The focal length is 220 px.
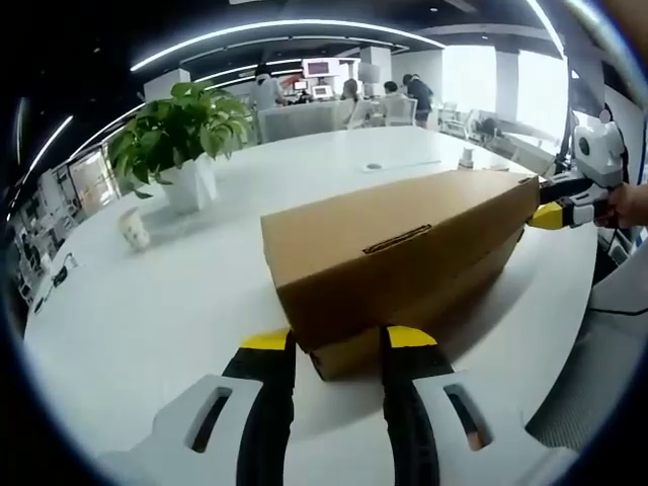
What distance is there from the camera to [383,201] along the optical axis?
15.9 cm

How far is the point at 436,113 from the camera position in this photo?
368.1cm

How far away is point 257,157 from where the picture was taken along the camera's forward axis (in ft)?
2.441

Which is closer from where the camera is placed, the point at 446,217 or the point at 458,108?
the point at 446,217

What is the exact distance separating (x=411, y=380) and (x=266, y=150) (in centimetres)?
92.3

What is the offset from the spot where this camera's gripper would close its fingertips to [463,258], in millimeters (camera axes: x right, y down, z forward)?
(90, -35, 1)

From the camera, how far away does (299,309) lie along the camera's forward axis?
0.290 ft

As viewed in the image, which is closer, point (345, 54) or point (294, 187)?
point (294, 187)

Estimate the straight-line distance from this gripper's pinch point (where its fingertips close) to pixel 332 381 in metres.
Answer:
0.091

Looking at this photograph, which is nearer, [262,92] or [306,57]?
[262,92]

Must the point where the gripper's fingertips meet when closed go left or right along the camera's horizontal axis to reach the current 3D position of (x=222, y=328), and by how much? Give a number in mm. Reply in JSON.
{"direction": "left", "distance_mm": 126}

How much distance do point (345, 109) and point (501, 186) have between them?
2.600 metres

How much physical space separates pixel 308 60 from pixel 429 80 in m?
3.791

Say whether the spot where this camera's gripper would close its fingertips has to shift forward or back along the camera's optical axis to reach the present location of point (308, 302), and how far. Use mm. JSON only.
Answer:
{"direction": "back", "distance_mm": 36}

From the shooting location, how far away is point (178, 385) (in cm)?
14.3

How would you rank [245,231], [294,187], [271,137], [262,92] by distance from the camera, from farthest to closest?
1. [262,92]
2. [271,137]
3. [294,187]
4. [245,231]

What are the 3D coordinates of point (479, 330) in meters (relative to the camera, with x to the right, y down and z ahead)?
(0.162, 0.105, 0.180)

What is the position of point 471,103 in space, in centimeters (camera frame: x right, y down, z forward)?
(326.9, -311.8, 358.0)

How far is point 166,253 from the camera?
322 mm

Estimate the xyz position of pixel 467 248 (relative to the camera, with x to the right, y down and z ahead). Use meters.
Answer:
(0.089, 0.009, 0.123)

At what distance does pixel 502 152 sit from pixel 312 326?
4947 millimetres

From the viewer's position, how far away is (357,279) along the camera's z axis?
94 mm

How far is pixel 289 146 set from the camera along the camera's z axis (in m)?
0.835

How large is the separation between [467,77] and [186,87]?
19.428 ft

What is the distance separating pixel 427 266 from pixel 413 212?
1.45 inches

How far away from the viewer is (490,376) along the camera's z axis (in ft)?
0.442

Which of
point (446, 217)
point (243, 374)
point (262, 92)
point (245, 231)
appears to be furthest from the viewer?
point (262, 92)
